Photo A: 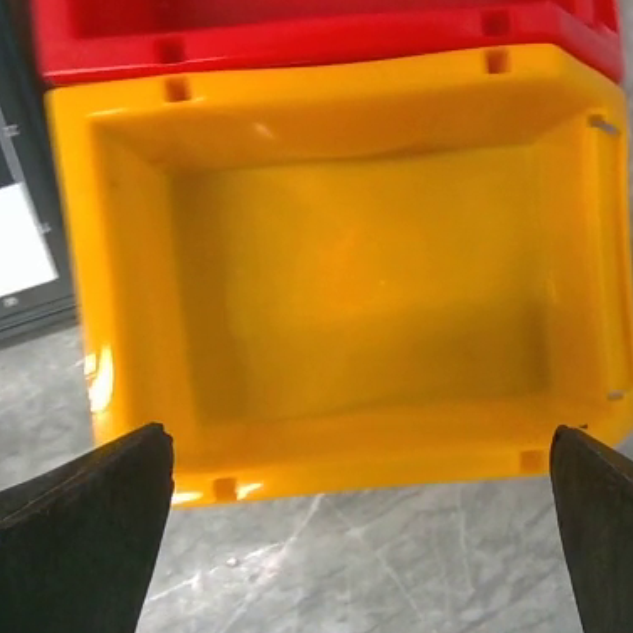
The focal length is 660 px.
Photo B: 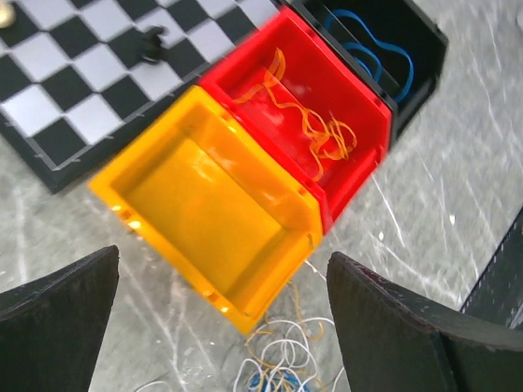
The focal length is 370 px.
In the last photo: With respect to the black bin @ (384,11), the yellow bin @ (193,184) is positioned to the left in the frame.
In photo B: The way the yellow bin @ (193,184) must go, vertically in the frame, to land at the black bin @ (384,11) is up.
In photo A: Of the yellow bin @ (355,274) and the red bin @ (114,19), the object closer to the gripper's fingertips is the yellow bin.
